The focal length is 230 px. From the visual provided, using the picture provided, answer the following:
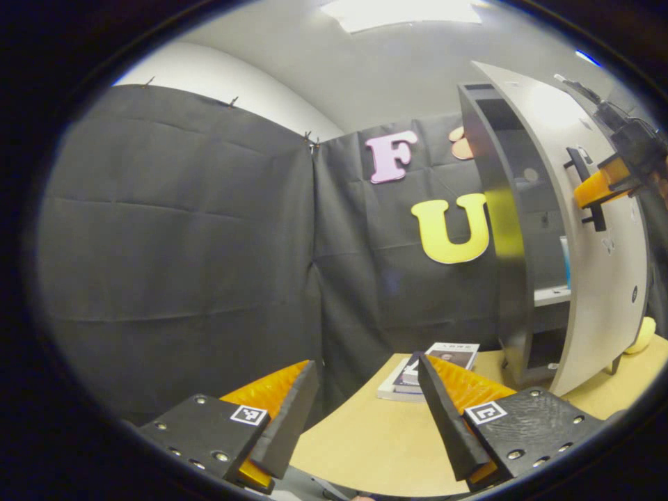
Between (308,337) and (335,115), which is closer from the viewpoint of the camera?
(308,337)

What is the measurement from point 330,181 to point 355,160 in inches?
7.67

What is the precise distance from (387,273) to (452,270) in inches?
11.21

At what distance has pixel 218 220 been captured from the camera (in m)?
0.726

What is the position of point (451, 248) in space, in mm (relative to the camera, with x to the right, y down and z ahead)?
(479, -12, 820)

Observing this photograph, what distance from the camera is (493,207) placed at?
1.657 feet

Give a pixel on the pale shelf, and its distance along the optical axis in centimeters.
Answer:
[550,295], 28.0 centimeters

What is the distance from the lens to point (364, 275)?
100.5 centimetres

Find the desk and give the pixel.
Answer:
[367,445]

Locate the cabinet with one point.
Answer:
(503, 229)

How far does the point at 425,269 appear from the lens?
2.874 feet

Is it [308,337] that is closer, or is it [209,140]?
[209,140]

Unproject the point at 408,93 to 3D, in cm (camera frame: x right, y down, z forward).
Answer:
(72.1, -194.3, 172.6)

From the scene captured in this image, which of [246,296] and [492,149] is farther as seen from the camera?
[246,296]

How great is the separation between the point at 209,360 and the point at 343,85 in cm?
265.3

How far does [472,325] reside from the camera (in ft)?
2.463

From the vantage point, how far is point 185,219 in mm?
615

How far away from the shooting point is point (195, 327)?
0.568 meters

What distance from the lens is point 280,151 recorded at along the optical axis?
1065 millimetres

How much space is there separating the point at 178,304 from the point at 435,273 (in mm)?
965
